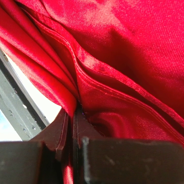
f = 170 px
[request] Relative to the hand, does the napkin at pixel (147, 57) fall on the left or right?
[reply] Going by the photo, right.
